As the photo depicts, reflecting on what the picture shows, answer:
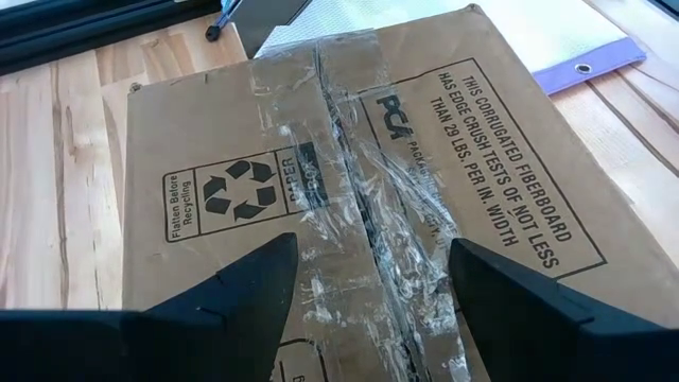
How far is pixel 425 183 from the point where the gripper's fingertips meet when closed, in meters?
0.032

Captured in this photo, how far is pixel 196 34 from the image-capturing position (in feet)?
1.177

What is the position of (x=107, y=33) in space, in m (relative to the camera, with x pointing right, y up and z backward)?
(-0.244, 0.168, -0.353)

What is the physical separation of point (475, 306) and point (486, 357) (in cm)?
1.2

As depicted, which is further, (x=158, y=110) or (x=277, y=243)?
(x=158, y=110)

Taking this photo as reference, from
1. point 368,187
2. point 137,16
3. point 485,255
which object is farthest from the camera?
point 137,16

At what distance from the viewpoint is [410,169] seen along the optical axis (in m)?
0.124

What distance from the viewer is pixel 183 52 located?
34.6 cm

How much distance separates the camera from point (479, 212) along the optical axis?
11.5 centimetres

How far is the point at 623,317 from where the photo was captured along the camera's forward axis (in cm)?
6.0

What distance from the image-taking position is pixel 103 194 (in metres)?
0.269

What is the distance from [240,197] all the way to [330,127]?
0.043m

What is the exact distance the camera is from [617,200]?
4.47 inches

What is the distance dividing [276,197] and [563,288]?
8.8cm

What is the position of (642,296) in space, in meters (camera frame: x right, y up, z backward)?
(0.088, -0.030, -0.100)

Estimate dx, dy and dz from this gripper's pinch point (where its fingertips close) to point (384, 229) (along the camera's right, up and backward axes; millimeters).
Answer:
(4, 8, -3)

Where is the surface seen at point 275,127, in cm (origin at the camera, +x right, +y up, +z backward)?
(-2.7, 2.6, -13.6)

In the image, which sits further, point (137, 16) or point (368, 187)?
point (137, 16)

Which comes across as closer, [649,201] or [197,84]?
[197,84]

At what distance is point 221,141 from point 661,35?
42.4 centimetres

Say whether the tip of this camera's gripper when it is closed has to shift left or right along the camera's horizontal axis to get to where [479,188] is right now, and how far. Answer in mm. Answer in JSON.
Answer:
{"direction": "right", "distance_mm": 37}

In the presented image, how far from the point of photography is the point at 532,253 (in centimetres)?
10.8

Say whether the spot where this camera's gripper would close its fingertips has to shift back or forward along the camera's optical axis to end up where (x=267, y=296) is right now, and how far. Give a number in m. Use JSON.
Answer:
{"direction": "back", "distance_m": 0.031}

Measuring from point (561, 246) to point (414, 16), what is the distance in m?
0.321

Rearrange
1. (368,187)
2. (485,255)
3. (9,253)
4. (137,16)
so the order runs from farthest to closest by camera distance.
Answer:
(137,16) → (9,253) → (368,187) → (485,255)

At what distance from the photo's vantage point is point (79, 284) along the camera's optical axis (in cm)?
23.4

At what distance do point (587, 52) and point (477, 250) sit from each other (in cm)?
33.1
